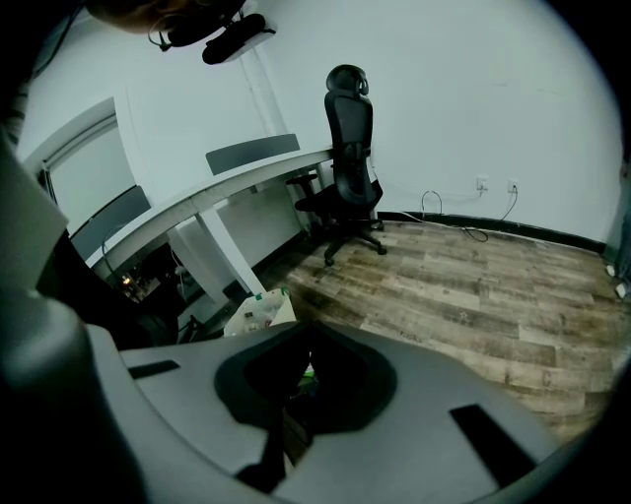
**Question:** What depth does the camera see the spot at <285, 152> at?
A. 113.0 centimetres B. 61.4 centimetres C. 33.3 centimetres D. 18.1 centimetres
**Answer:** A. 113.0 centimetres

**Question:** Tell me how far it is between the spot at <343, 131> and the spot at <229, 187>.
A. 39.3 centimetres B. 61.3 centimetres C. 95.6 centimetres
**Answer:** B. 61.3 centimetres

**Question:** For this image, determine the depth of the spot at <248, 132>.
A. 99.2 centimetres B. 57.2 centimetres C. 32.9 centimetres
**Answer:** A. 99.2 centimetres

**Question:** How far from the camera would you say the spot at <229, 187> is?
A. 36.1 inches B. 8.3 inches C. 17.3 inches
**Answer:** C. 17.3 inches

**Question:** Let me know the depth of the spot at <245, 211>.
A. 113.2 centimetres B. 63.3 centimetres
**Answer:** A. 113.2 centimetres

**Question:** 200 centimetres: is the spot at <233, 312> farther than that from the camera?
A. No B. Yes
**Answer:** A. No

